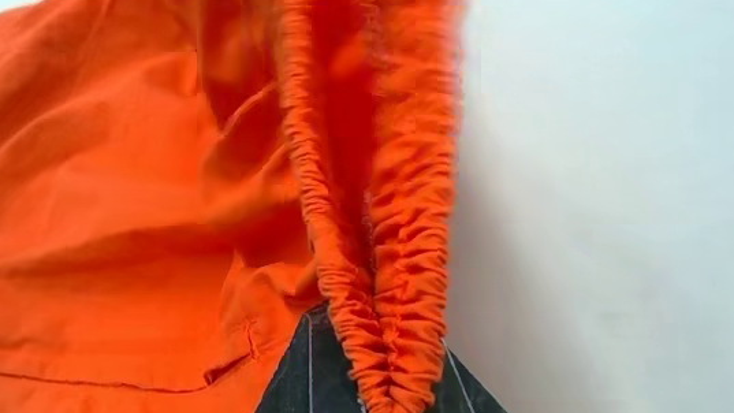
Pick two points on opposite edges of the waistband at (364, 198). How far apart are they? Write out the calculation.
True size ≈ 2.1 cm
Endpoints: (300, 198), (453, 198)
Size in the image = 453 − 300 = 153 px
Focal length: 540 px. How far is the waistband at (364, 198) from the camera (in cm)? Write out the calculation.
Distance = focal length × true size ÷ size in the image = 540 × 2.1 ÷ 153 = 7.4 cm
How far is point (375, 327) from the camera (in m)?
0.070
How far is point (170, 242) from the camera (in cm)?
16.2
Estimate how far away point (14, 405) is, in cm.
15.6
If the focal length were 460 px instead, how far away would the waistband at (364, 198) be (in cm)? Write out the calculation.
Distance = focal length × true size ÷ size in the image = 460 × 2.1 ÷ 153 = 6.3 cm
